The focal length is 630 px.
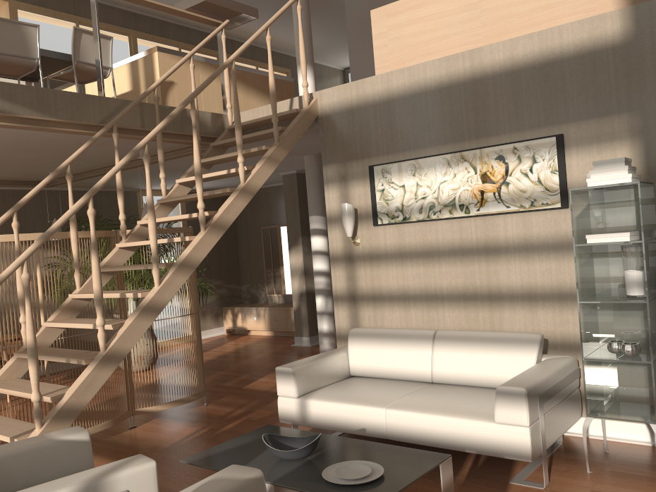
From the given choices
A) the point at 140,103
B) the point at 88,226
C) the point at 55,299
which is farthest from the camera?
the point at 55,299

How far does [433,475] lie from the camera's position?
3.66 m

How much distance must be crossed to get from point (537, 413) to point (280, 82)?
597 cm

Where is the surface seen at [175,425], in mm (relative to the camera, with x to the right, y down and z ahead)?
(-1253, 1479, 5126)

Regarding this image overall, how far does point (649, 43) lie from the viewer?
12.5 feet

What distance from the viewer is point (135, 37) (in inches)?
366

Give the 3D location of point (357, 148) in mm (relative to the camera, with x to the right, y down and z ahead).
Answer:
(245, -800, 5135)

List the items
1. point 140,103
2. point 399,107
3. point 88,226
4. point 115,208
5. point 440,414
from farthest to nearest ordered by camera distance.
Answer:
point 115,208 → point 88,226 → point 140,103 → point 399,107 → point 440,414

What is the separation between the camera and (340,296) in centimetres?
533

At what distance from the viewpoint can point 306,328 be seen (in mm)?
8546

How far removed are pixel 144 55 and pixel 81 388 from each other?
14.4 ft

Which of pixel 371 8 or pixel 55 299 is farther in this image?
pixel 371 8

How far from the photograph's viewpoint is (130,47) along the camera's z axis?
30.4 ft

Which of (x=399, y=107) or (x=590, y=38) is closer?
(x=590, y=38)

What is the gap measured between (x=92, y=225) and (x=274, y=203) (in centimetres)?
663

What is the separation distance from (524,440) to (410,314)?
1.76 m

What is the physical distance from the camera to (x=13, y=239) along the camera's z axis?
4.34m

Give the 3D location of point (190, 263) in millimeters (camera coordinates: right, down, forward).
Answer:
(-917, 116, 4165)

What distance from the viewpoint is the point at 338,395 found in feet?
13.6

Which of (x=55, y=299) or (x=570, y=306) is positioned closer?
(x=570, y=306)

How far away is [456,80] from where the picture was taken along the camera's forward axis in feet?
15.0

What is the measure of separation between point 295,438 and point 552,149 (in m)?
2.50

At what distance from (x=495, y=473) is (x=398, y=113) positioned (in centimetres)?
269
